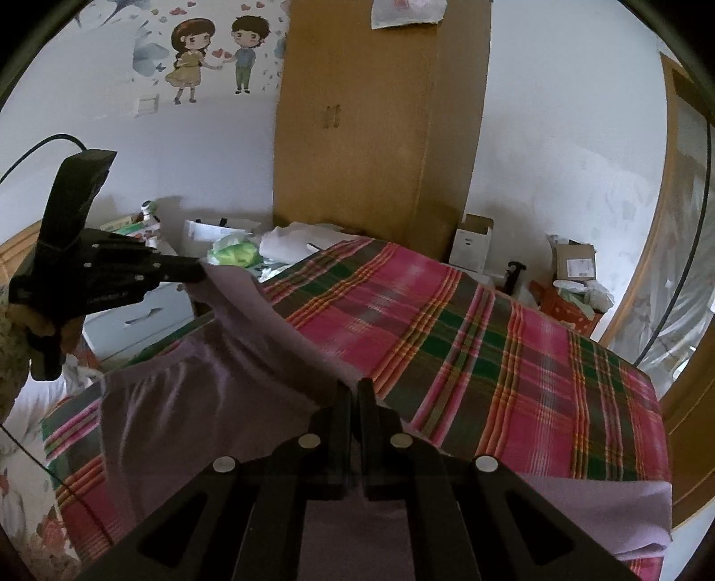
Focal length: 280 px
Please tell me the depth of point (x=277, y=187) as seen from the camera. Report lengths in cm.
128.5

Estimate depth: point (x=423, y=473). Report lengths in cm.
6.3

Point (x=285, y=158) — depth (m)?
1.152

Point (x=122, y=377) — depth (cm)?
22.7

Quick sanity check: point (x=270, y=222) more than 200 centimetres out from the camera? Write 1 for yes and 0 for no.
0

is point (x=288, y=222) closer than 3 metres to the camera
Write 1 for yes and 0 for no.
1

